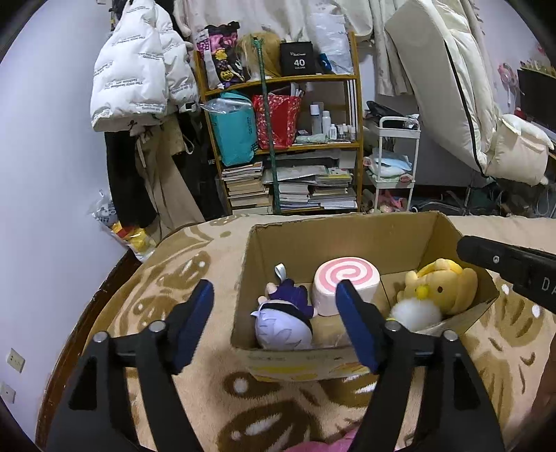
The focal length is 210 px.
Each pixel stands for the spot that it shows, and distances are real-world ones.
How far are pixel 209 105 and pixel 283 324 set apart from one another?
88.4cm

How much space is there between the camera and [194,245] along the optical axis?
43.4 centimetres

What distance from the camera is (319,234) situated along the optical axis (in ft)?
0.79

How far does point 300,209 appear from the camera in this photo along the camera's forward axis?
3.495 feet

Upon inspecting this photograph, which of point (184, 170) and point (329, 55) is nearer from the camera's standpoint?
point (329, 55)

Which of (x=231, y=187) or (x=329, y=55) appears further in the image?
(x=231, y=187)

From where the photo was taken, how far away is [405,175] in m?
0.77

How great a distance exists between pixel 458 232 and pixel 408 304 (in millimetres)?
106

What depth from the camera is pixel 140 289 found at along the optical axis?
34.1 cm

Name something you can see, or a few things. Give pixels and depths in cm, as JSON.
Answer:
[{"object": "hanging white puffer jacket", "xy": [139, 69], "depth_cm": 44.6}, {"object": "open cardboard box", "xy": [312, 236], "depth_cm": 24.1}, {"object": "cluttered wooden shelf", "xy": [288, 146], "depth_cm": 90.7}, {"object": "white trolley", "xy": [392, 163], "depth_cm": 81.4}, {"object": "yellow plush", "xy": [441, 285], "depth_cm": 16.9}, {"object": "lilac-haired doll", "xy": [283, 327], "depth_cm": 18.1}]

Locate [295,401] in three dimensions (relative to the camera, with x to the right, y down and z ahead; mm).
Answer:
(21, 181, 168)

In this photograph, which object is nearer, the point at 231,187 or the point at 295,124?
the point at 295,124

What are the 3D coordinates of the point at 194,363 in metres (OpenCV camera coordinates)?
(-0.100, 0.167, 0.212)

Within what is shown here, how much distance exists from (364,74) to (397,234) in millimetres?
1116

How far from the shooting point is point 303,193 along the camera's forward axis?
1.05 m

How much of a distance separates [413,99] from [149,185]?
1467 mm

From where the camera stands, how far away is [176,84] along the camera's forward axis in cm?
62.9

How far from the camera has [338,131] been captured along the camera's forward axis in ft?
3.07
